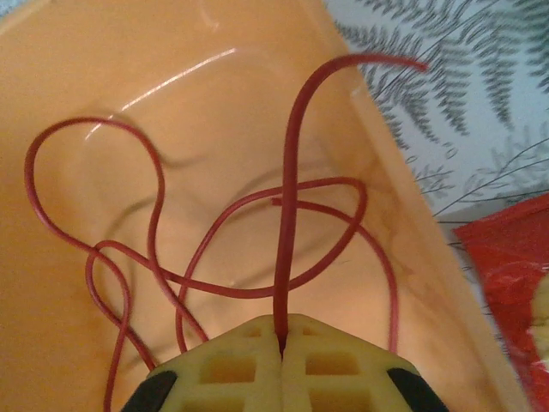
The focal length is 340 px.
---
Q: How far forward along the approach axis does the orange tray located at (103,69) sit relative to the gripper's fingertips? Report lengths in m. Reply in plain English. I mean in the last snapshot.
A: The gripper's remaining advance to be level with the orange tray located at (103,69) is 0.104 metres.
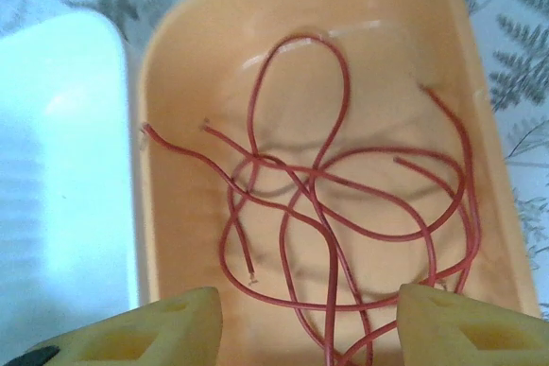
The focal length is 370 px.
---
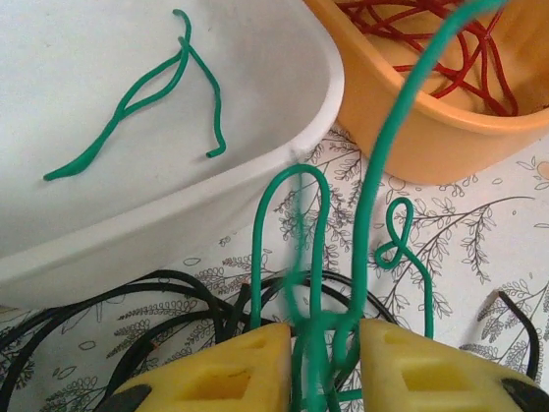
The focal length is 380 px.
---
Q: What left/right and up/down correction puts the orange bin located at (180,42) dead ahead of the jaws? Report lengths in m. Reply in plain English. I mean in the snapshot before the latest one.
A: The alignment correction needed for the orange bin located at (180,42) in the gripper's frame is 0.069 metres to the left and 0.047 metres up.
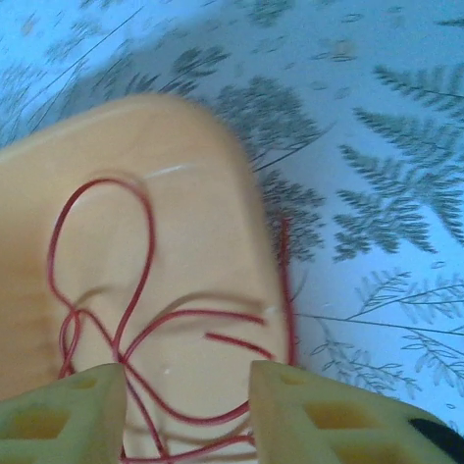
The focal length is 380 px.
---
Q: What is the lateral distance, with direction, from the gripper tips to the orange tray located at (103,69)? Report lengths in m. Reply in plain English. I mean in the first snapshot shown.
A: The side-to-side move that centers the gripper on the orange tray located at (103,69) is 0.084 metres to the left.
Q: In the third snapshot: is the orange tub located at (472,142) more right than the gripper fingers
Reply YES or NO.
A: YES
